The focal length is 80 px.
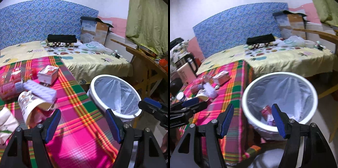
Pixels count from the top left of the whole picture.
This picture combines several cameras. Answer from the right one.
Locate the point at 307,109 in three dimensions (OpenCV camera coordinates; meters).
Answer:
(0.178, 0.082, 0.209)

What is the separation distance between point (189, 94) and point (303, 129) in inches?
20.49

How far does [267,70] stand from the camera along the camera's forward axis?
61.2 centimetres

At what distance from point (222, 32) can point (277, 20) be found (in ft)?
3.268

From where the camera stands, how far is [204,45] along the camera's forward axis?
4.074 ft

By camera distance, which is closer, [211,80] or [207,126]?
[207,126]

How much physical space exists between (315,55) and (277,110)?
792mm

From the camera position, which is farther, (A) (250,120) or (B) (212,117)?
(B) (212,117)

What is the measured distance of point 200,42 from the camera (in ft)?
3.861

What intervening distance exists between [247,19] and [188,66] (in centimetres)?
123.8

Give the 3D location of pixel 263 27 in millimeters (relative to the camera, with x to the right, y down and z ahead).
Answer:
(174, -1010, 1172)

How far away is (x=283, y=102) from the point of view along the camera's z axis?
0.339m

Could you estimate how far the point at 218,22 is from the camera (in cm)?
102.7

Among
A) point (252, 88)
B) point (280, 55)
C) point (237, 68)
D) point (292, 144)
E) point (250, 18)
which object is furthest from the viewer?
point (250, 18)

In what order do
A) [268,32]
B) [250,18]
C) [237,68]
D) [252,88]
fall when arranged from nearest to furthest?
[252,88] < [237,68] < [250,18] < [268,32]

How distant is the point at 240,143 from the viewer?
151mm

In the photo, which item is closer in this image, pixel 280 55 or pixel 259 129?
pixel 259 129

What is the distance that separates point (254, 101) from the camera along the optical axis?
0.299 metres

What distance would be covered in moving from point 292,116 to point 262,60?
501 mm

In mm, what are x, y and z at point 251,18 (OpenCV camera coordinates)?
(-30, -1143, 1059)

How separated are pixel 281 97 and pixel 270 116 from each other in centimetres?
11.5

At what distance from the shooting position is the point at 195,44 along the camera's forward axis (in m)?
1.156

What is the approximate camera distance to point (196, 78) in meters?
0.517
